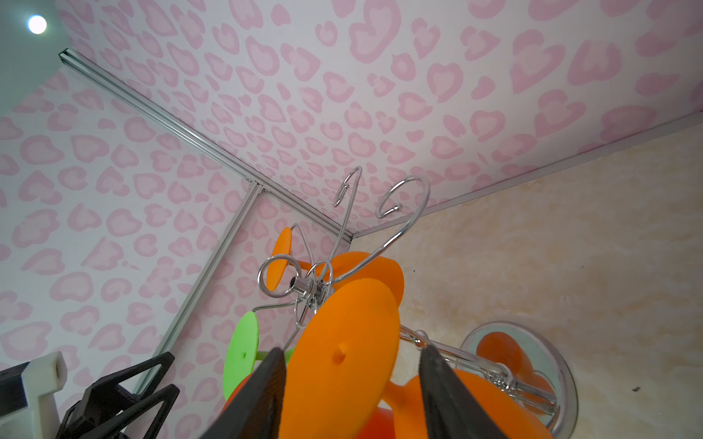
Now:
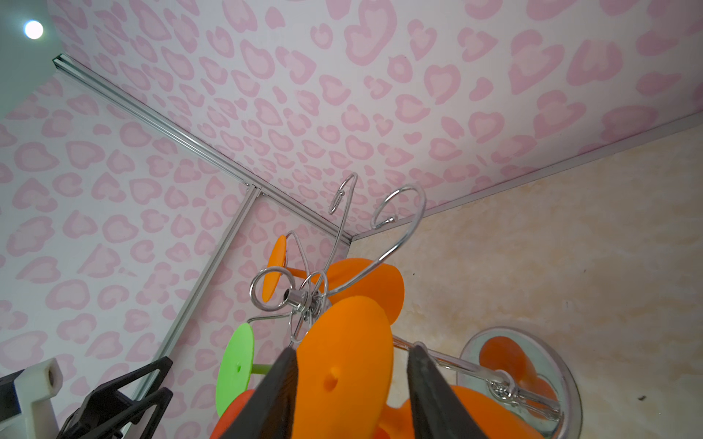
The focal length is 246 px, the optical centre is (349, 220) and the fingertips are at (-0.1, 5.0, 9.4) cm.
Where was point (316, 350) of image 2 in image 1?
[323, 330]
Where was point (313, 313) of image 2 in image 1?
[319, 300]
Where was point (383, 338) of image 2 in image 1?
[390, 316]
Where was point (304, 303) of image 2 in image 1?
[309, 291]
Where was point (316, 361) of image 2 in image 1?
[324, 340]
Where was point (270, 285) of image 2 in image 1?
[276, 273]
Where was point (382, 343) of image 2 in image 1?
[390, 321]
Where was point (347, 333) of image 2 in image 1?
[353, 312]
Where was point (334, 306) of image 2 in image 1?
[340, 290]
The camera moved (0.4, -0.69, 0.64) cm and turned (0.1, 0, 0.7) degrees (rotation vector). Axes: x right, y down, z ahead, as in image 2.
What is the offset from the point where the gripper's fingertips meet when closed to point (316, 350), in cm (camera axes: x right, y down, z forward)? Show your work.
Match in image 1: (323, 330)
Lens distortion: small
Corrected for the turn = (323, 330) rotated by (-0.1, 0, -0.7) degrees = (324, 331)
Shift in y = 331 - 350 = -19 px
Pixels from centre = 331 - 220 = 111 px
Depth = (focal length × move down - pixels from centre × move ahead) / shift = (246 × (-0.69) - 111 × 0.64) / (-19) = (-169.74 - 71.04) / (-19) = -240.78 / (-19) = 12.7 cm
Right of the camera ≈ -1.7 cm
Down from the camera ≈ 6.3 cm
Offset = (right, down, depth) - fingertips = (-1.7, 6.3, 12.7) - (-0.1, 5.0, 9.4) = (-1.6, 1.3, 3.3) cm
Would the fingertips close on that exact spot? no
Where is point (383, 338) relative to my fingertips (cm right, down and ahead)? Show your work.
Match in image 1: (390, 316)
Lens distortion: small
Corrected for the turn = (390, 316) rotated by (-0.1, 0, -0.7) degrees = (391, 316)
Shift in y = 316 - 338 = -22 px
Pixels from centre = 316 - 220 = 96 px
Depth = (focal length × move down - pixels from centre × move ahead) / shift = (246 × (-0.69) - 96 × 0.64) / (-22) = (-169.74 - 61.44) / (-22) = -231.18 / (-22) = 10.5 cm
Right of the camera ≈ 1.4 cm
Down from the camera ≈ 4.7 cm
Offset = (right, down, depth) - fingertips = (1.4, 4.7, 10.5) - (-0.1, 5.0, 9.4) = (1.5, -0.3, 1.1) cm
Would the fingertips close on that exact spot? maybe
